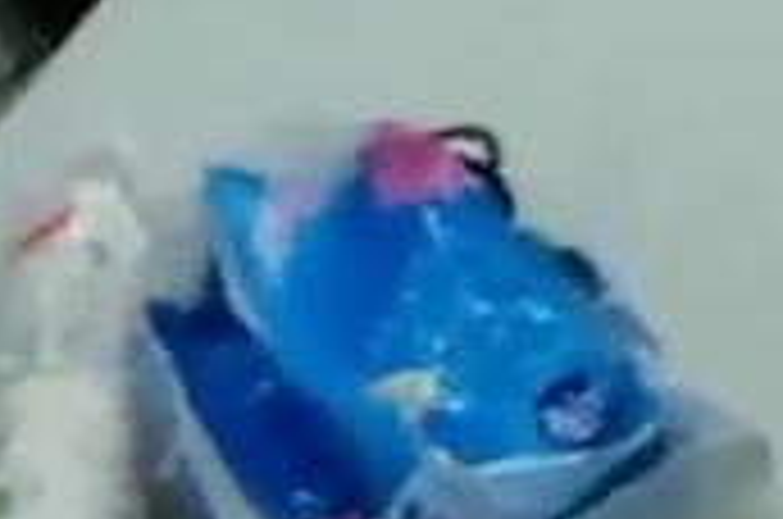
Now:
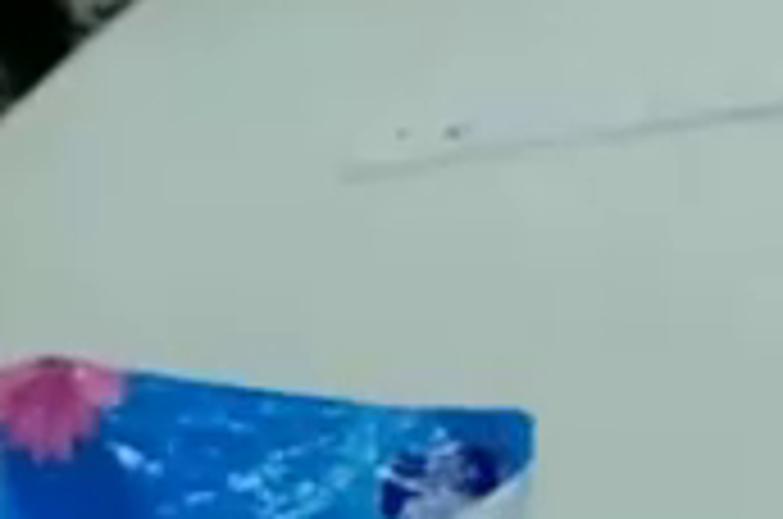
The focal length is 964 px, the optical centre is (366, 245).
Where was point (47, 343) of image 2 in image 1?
[218, 146]
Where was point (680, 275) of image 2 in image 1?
out of view
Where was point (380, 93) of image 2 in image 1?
out of view
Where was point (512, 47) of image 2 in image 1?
out of view
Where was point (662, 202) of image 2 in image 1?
out of view
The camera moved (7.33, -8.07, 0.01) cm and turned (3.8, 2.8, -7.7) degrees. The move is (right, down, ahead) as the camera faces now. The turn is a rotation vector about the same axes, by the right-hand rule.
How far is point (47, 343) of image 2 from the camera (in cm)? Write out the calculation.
Same point in image 1: (218, 146)
Lens distortion: too large to triangulate
Estimated depth ~ 48.4 cm
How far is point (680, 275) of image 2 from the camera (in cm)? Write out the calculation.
Same point in image 1: out of view, so can't triangulate
Estimated depth ~ 35.2 cm
